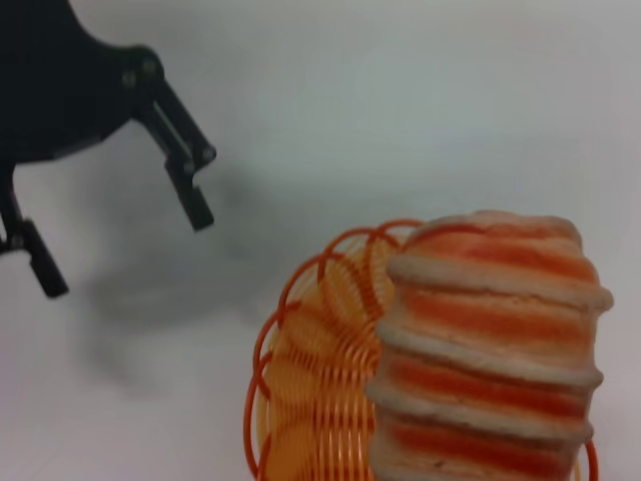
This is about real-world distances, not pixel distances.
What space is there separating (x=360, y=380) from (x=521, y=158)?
6.49 inches

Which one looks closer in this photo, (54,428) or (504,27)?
(54,428)

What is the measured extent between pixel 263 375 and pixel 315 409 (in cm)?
3.1

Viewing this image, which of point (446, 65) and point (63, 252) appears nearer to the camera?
point (63, 252)

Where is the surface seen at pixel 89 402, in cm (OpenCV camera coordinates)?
(-10.8, 7.3, 27.8)

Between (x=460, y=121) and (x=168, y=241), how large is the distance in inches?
7.10

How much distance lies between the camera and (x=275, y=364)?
0.828 feet

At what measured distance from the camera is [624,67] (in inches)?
15.08

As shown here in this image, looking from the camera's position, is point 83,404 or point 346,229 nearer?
point 83,404

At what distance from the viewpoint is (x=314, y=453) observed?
25.8 centimetres

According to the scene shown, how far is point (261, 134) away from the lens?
34.6 cm

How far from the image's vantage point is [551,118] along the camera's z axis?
1.190ft

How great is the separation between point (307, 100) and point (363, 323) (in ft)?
0.481

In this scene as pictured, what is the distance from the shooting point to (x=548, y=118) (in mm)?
363

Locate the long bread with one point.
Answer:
(486, 352)

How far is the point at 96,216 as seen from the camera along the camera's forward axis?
12.49 inches

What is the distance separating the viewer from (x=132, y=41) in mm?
366

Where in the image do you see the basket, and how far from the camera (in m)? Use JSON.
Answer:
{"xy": [321, 390], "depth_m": 0.267}

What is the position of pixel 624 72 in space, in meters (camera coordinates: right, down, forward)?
(0.185, -0.106, 0.381)
